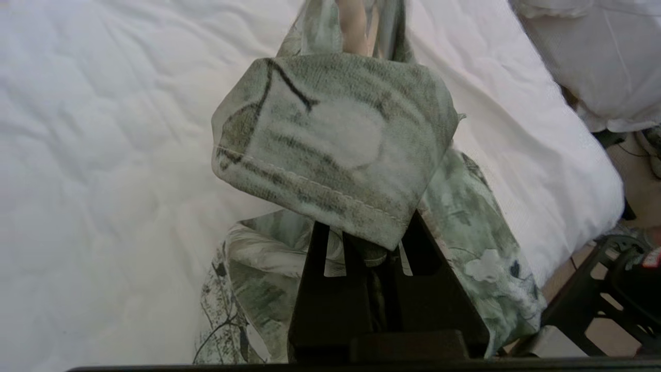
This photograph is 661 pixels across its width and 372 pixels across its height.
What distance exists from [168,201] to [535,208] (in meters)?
0.456

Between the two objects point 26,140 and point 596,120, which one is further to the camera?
point 596,120

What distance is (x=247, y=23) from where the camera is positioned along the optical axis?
0.408 metres

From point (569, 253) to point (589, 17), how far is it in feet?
2.222

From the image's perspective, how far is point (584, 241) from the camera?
49.9 centimetres

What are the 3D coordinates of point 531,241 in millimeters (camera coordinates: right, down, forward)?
(272, 66, 443)

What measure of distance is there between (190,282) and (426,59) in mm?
396

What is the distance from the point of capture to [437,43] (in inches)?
18.25

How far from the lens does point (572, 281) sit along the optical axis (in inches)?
19.20

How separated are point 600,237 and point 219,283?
1.948 ft

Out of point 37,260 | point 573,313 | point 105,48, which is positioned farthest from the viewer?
point 573,313

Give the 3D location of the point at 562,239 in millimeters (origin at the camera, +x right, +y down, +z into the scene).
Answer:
(328, 68, 462)

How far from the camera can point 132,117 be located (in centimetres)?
33.9

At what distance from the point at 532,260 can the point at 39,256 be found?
0.541 meters

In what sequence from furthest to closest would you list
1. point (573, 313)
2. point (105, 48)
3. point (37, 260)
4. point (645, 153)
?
point (645, 153), point (573, 313), point (105, 48), point (37, 260)

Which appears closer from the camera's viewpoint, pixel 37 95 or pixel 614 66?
pixel 37 95

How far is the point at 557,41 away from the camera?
89.1 cm

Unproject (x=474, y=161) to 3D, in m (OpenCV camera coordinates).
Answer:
(0.193, -0.039, 0.439)

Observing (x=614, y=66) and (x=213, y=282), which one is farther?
(x=614, y=66)

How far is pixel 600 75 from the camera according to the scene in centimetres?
83.9

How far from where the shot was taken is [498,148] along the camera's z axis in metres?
0.450

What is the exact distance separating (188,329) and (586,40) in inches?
42.39

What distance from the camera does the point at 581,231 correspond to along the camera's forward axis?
1.583ft
